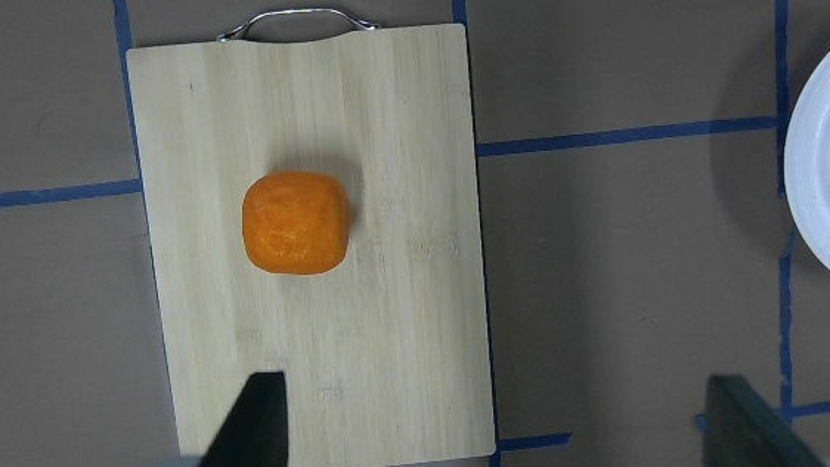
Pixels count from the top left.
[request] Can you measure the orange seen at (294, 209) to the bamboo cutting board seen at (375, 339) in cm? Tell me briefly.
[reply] My estimate is 13.6 centimetres.
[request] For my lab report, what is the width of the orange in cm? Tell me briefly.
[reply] Approximately 6.7 centimetres.
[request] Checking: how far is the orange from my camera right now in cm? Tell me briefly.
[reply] It's about 43.4 centimetres away.
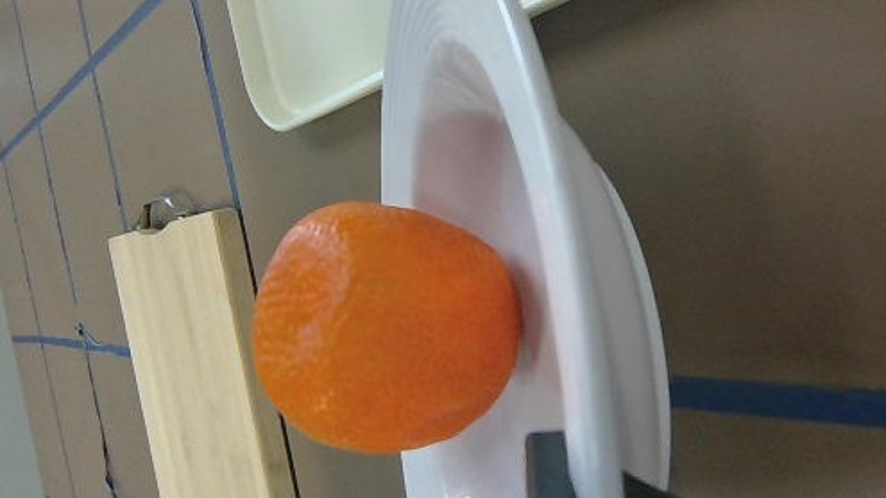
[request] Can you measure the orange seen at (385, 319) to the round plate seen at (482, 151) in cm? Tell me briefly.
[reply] My estimate is 5.1 centimetres.
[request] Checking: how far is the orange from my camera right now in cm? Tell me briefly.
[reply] It's about 19.1 centimetres away.
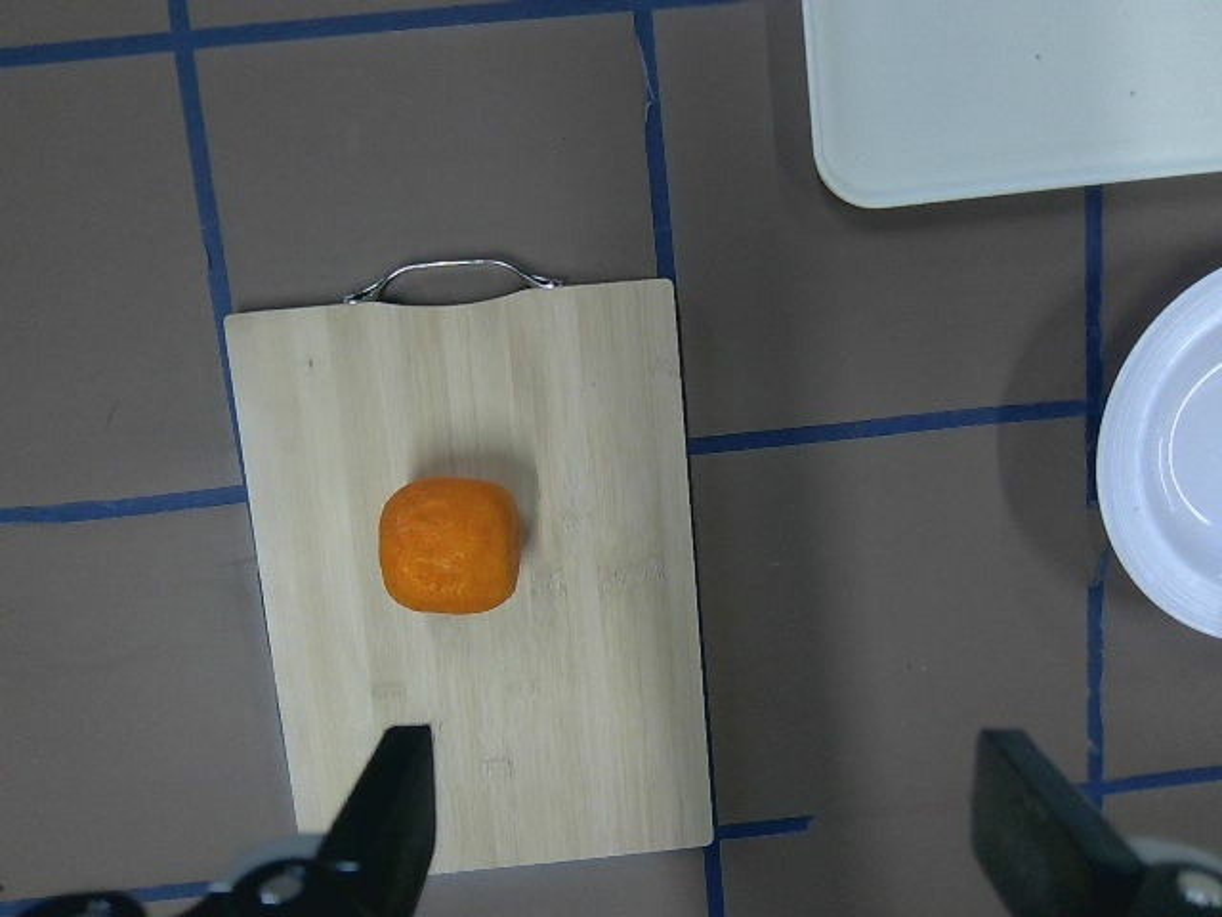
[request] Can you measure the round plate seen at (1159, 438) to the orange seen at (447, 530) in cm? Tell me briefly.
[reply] My estimate is 39.3 centimetres.
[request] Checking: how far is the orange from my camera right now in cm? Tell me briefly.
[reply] It's about 42.4 centimetres away.
